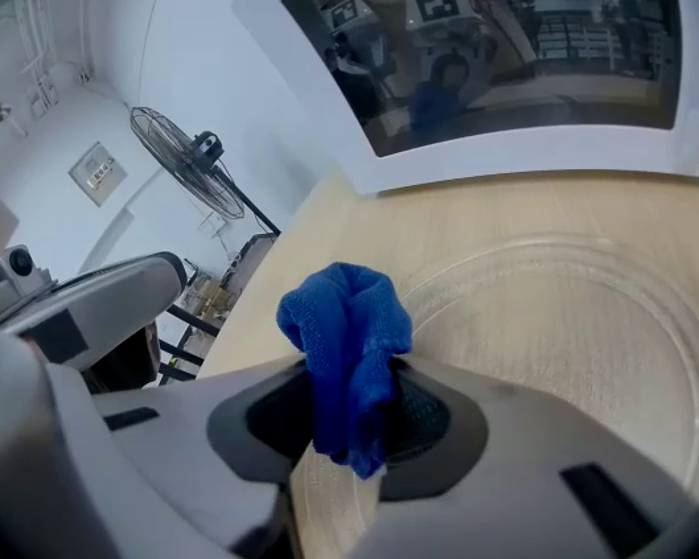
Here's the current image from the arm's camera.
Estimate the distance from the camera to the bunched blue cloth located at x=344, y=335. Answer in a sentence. Looking through the camera, the bunched blue cloth located at x=344, y=335 is about 9.4 cm away.
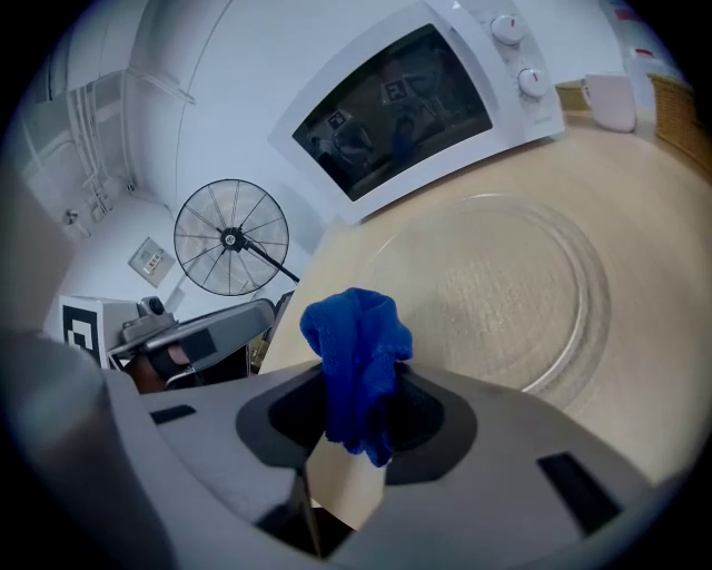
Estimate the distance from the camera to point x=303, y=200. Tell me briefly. Looking through the camera, point x=303, y=200 is about 120.8 cm away.
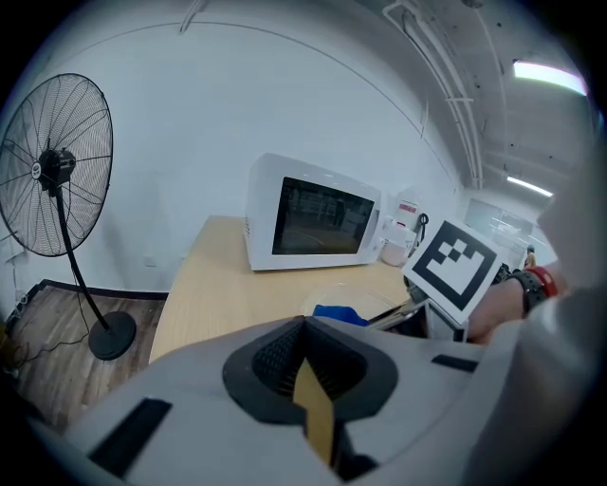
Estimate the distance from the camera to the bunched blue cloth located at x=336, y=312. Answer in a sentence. Looking through the camera, the bunched blue cloth located at x=336, y=312 is about 17.3 cm away.
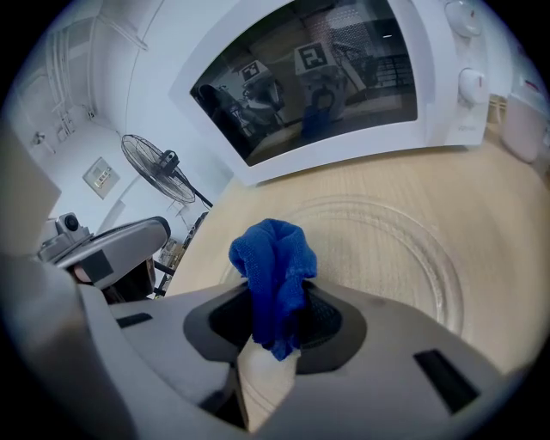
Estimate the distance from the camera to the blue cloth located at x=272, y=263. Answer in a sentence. Looking through the camera, the blue cloth located at x=272, y=263 is about 9.3 cm away.
